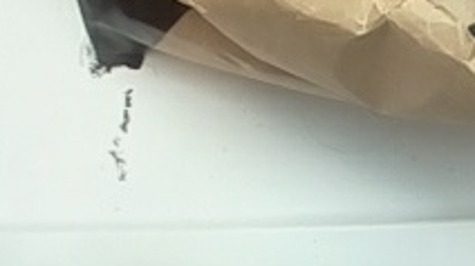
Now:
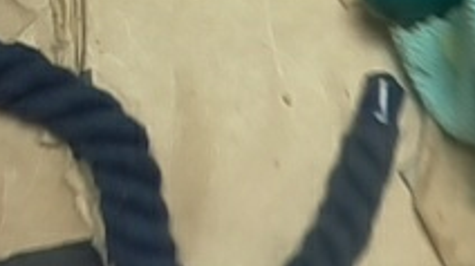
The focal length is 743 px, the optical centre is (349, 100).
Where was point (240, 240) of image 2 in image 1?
[451, 1]
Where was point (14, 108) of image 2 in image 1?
out of view
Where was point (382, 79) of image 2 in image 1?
out of view
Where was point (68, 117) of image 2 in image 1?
out of view
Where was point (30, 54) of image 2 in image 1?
out of view
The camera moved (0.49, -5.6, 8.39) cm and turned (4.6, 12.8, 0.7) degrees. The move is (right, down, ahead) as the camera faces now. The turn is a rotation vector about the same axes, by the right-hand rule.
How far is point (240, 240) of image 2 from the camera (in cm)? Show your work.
Same point in image 1: (451, 1)
Lens distortion: small
Corrected for the turn = (451, 1) rotated by (-4.6, -12.8, -0.7) degrees = (283, 62)
Parallax in y = 62 − 240 = -178 px
Pixels from centre = 62 − 100 = -38 px
Depth = (focal length × move down − pixels from centre × move ahead) ÷ parallax = (743 × (-5.6) − (-38) × 8.39) ÷ (-178) = (-4160.8 − (-318.82)) ÷ (-178) = -3841.98 ÷ (-178) = 21.6 cm
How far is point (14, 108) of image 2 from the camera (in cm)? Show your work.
Same point in image 1: out of view, so can't triangulate
Estimated depth ≈ 19.1 cm
